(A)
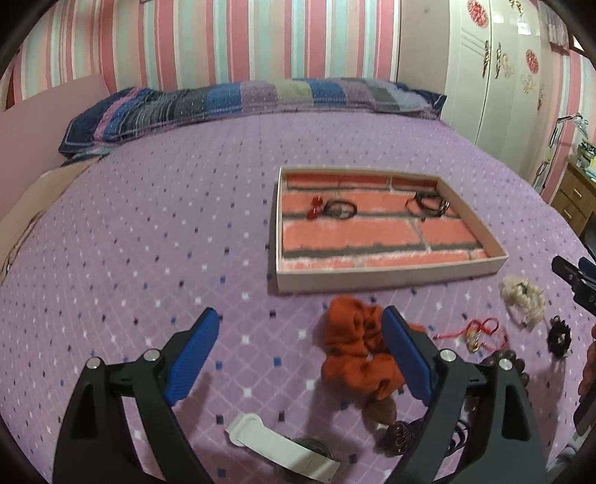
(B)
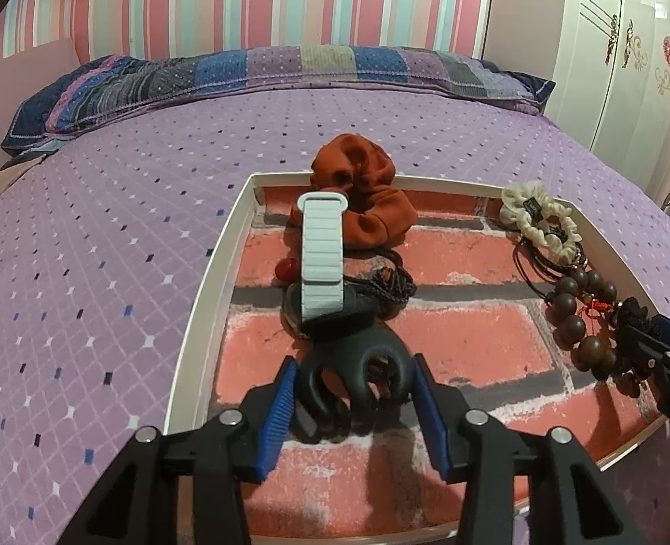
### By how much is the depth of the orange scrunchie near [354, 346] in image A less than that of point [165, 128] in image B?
328 millimetres

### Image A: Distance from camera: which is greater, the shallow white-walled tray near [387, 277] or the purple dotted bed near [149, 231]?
the purple dotted bed

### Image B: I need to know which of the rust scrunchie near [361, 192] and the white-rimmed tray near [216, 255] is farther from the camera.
the rust scrunchie

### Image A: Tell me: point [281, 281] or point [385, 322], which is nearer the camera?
point [385, 322]

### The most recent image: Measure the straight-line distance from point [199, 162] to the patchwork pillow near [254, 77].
approx. 576 millimetres

